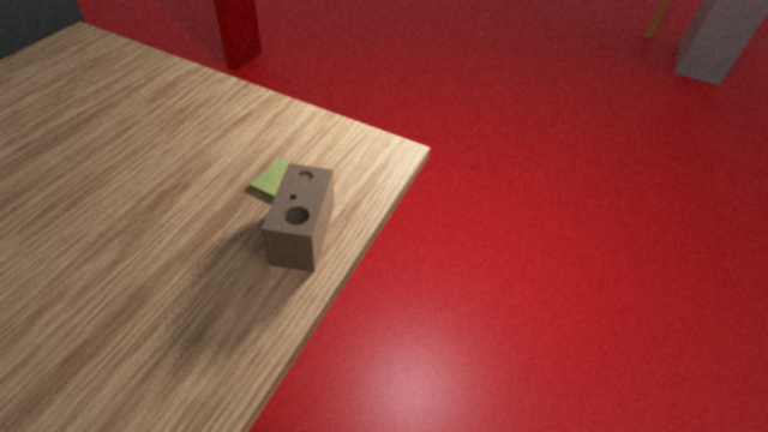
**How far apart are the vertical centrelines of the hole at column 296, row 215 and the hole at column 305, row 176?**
7.4 centimeters

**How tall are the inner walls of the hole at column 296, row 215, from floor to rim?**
1.5 centimeters

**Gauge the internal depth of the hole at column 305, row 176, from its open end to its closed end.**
0.3 centimeters

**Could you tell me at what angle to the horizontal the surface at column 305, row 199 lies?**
0°

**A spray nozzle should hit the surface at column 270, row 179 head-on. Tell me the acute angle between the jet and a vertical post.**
0°

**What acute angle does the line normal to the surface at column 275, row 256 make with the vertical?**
90°

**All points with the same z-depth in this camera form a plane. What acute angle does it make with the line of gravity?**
48°

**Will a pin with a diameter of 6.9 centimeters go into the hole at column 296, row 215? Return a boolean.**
False

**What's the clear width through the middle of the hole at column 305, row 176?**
2.3 centimeters

